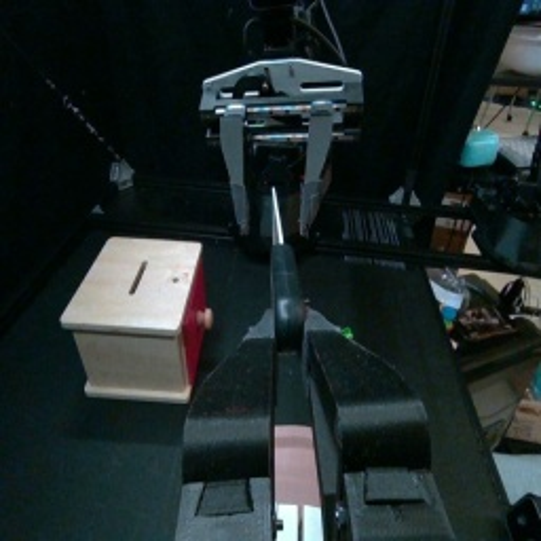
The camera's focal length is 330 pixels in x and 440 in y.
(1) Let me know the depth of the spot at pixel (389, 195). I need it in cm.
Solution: 84.6 centimeters
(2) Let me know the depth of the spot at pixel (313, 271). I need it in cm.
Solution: 64.8 centimeters
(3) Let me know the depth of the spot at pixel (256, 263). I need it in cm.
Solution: 65.6 centimeters
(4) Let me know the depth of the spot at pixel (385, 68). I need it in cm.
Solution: 71.7 centimeters
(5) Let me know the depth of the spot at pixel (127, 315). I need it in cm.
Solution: 40.0 centimeters
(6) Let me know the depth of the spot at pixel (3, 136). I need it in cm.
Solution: 50.5 centimeters
